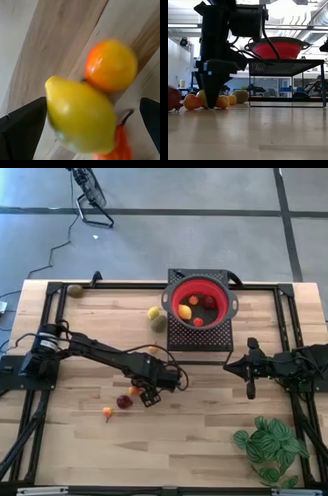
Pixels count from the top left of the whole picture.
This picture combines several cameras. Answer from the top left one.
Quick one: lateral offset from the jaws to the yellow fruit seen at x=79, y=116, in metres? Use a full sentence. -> The sideways correction needed to align the end effector with the yellow fruit seen at x=79, y=116 is 0.010m to the left.
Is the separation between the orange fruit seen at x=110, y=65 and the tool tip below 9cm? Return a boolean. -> True
